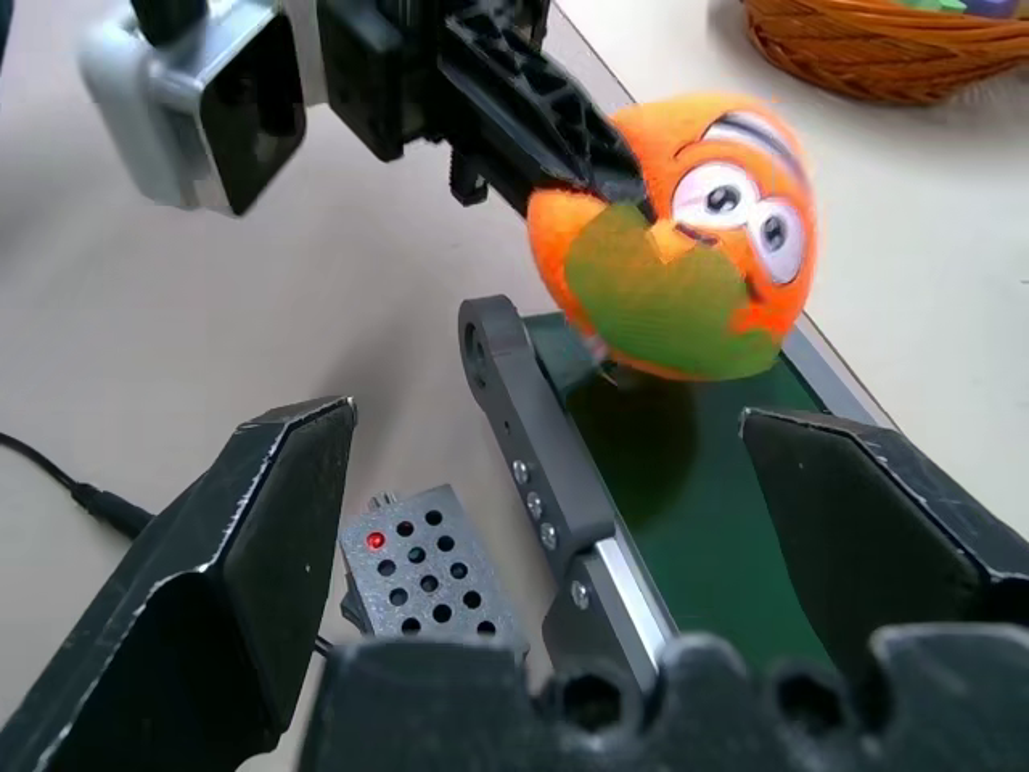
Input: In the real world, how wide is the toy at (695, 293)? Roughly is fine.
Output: About 7 cm.
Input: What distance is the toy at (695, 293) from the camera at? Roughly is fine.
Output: 14 cm.
